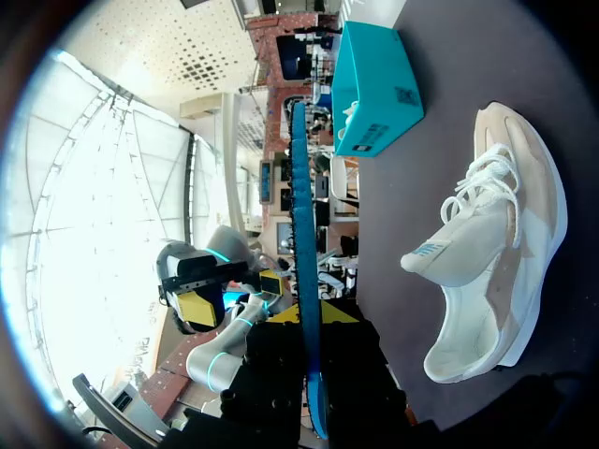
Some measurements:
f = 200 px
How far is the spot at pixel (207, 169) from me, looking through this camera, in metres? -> The spot at pixel (207, 169) sits about 7.163m away.
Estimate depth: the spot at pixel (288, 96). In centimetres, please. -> 557.4cm from the camera.
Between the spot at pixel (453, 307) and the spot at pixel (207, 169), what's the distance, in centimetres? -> approx 878.6cm
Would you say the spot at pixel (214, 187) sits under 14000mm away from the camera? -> Yes
